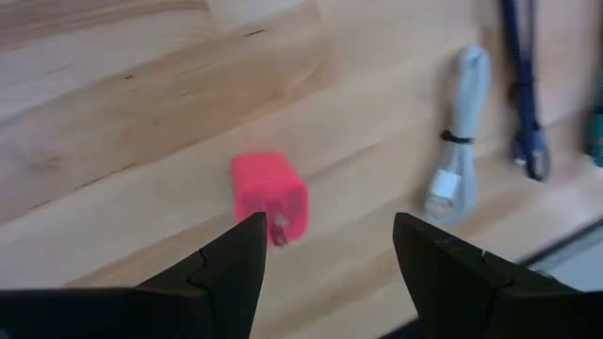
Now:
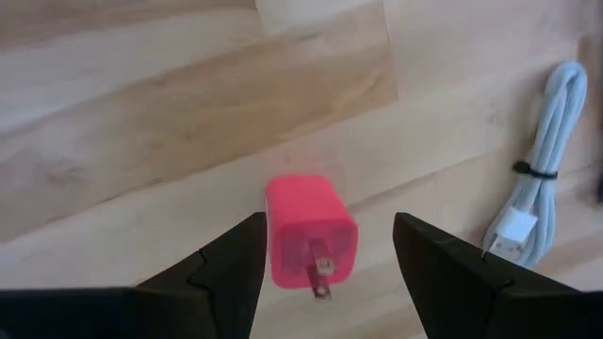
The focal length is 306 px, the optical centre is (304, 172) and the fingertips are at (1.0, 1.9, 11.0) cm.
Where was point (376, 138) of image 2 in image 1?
[322, 117]
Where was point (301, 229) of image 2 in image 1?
[259, 193]
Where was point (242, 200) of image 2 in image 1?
[211, 177]
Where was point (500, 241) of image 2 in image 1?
[433, 198]
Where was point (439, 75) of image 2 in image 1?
[370, 62]
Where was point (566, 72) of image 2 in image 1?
[471, 55]
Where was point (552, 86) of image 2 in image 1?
[461, 66]
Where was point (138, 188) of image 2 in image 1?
[116, 171]
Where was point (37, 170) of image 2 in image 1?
[18, 161]
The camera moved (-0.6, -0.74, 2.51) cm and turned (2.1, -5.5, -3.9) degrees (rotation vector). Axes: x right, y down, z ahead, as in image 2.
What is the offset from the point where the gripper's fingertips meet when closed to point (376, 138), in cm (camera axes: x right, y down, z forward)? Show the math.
Same point in image 1: (322, 117)
Lens distortion: small
Without the rotation = (322, 117) rotated by (-2.1, 5.5, 3.9) degrees = (355, 130)
Shift in x = 355 − 376 = -21 px
Pixels from centre = 355 − 304 = 51 px
Depth = (focal length × move right − pixels from centre × move ahead) ÷ shift = (306 × (-0.6) − 51 × 2.51) ÷ (-21) = (-183.6 − 128.01) ÷ (-21) = -311.61 ÷ (-21) = 14.8 cm
Right of the camera = (x − centre x) × depth ÷ focal length = (376 − 304) × 14.8 ÷ 306 = 3.5 cm
Down from the camera = (y − centre y) × depth ÷ focal length = (138 − 172) × 14.8 ÷ 306 = -1.6 cm
Offset = (right, down, depth) − fingertips = (3.5, -1.6, 14.8) − (1.0, 1.9, 11.0) = (2.5, -3.5, 3.8) cm
Would closing now pinch that exact spot? no
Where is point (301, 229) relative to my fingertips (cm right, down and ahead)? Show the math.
Same point in image 1: (259, 193)
Lens distortion: small
Without the rotation = (259, 193) rotated by (-2.1, 5.5, 3.9) degrees = (287, 202)
Shift in y = 202 − 229 = -27 px
Pixels from centre = 202 − 172 = 30 px
Depth = (focal length × move down − pixels from centre × move ahead) ÷ shift = (306 × (-0.74) − 30 × 2.51) ÷ (-27) = (-226.44 − 75.3) ÷ (-27) = -301.74 ÷ (-27) = 11.2 cm
Right of the camera = (x − centre x) × depth ÷ focal length = (301 − 304) × 11.2 ÷ 306 = -0.1 cm
Down from the camera = (y − centre y) × depth ÷ focal length = (229 − 172) × 11.2 ÷ 306 = 2.1 cm
Offset = (right, down, depth) − fingertips = (-0.1, 2.1, 11.2) − (1.0, 1.9, 11.0) = (-1.1, 0.2, 0.2) cm
Would closing now pinch that exact spot? yes
